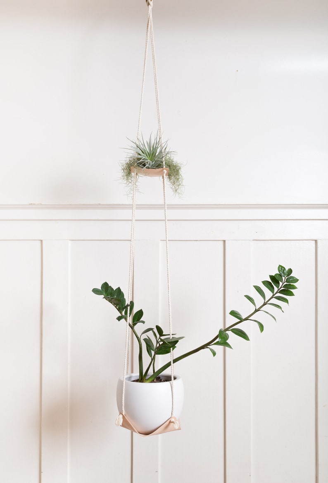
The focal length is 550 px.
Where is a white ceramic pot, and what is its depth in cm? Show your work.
Position in the image: (149, 401)
Edge pixels: (117, 404), (183, 399)
Size in pixels = sqrt((183 - 117)**2 + (404 - 399)**2) = 66 px
Physical size ~ 16.9 cm
Depth = focal length * physical size / size in pixels = 550 * 16.9 / 66 = 140.8 cm
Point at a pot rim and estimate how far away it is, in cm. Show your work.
Position in the image: (137, 375)
Edge pixels: (119, 377), (180, 377)
Size in pixels = 180 - 119 = 61 px
Physical size ~ 17.0 cm
Depth = focal length * physical size / size in pixels = 550 * 17.0 / 61 = 153.3 cm
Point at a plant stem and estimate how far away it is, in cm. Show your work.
Position in the image: (213, 339)
Edge pixels: (146, 382), (285, 280)
Size in pixels = sqrt((285 - 146)**2 + (382 - 280)**2) = 172 px
Physical size ~ 46.5 cm
Depth = focal length * physical size / size in pixels = 550 * 46.5 / 172 = 148.7 cm
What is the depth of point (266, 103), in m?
1.77
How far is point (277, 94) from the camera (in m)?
1.77
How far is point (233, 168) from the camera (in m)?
1.75
